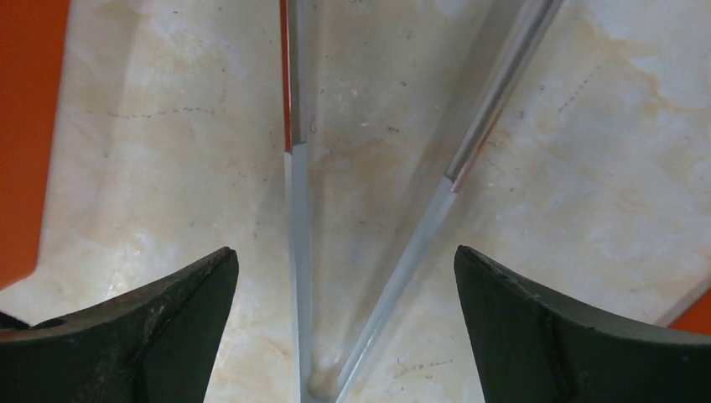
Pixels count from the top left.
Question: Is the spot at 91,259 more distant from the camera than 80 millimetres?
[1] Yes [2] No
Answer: 1

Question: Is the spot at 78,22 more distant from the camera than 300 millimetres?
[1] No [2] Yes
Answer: 1

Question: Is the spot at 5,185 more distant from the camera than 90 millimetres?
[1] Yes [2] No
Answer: 1

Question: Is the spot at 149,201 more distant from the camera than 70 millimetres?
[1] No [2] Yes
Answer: 2

